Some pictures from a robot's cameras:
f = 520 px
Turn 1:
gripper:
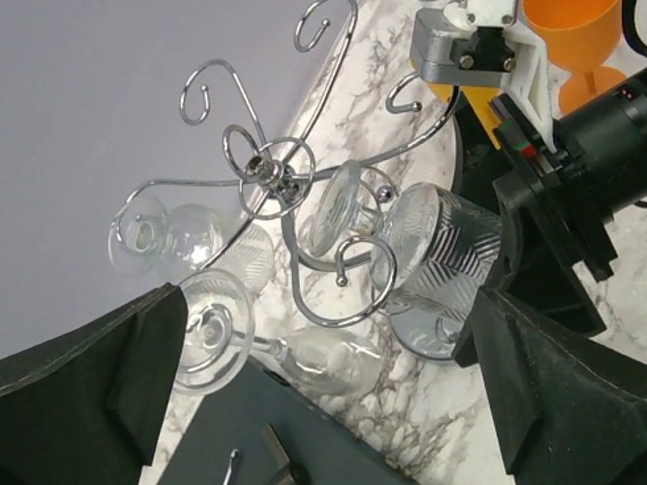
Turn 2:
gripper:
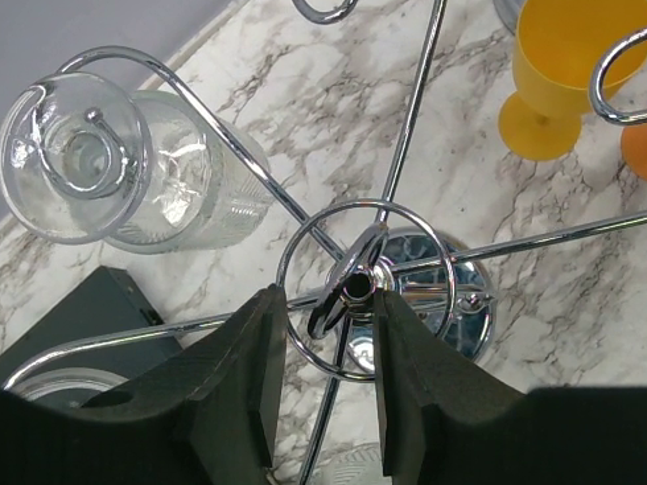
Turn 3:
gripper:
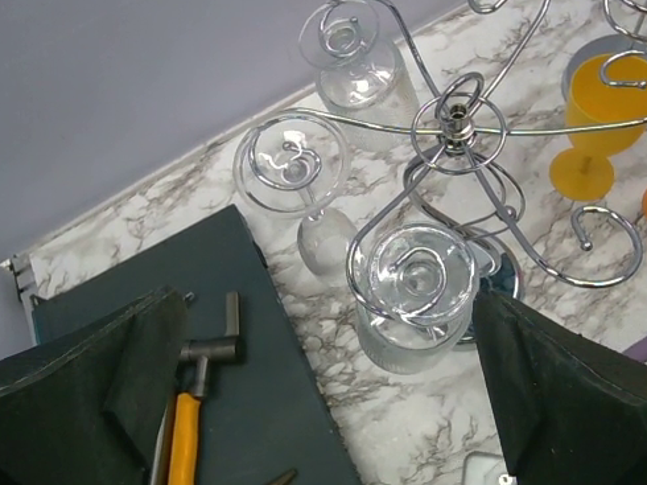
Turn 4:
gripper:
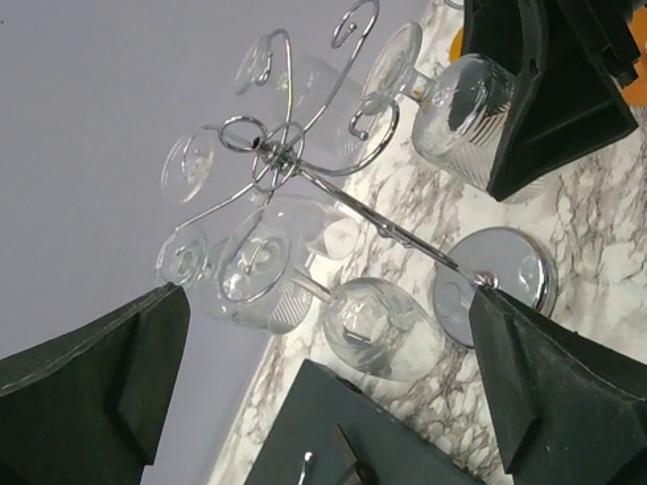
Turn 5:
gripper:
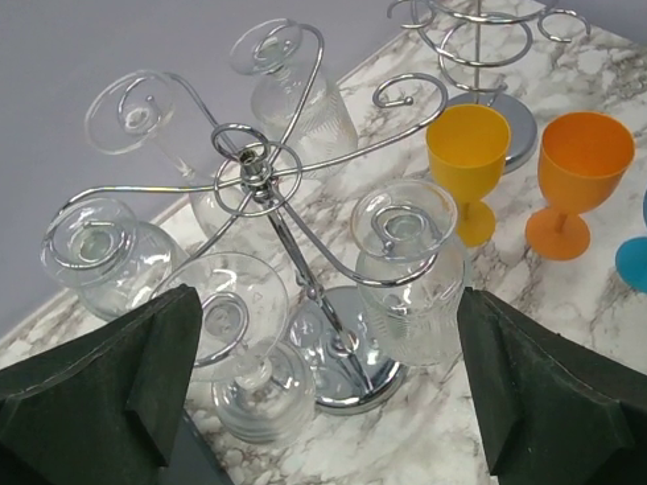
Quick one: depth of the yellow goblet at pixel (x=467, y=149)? 546mm
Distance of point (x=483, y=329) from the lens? 124mm
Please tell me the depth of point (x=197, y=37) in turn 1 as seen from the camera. 672mm
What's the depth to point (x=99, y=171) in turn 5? 664mm
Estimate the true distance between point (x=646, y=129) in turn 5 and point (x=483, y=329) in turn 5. 692mm
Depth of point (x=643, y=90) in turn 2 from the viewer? 457mm
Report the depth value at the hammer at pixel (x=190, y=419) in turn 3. 549mm
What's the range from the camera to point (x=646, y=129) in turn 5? 665mm
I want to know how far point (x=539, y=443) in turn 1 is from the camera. 99mm
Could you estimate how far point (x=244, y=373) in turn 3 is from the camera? 572mm
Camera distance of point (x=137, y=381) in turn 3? 118mm
